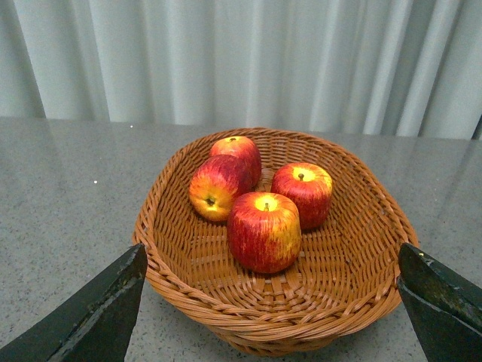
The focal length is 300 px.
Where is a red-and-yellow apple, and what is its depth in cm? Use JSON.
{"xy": [221, 179], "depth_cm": 30.9}
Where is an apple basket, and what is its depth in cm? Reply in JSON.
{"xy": [339, 286], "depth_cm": 26.3}
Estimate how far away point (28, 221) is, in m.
0.353
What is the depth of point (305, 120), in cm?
67.5
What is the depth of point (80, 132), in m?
0.611
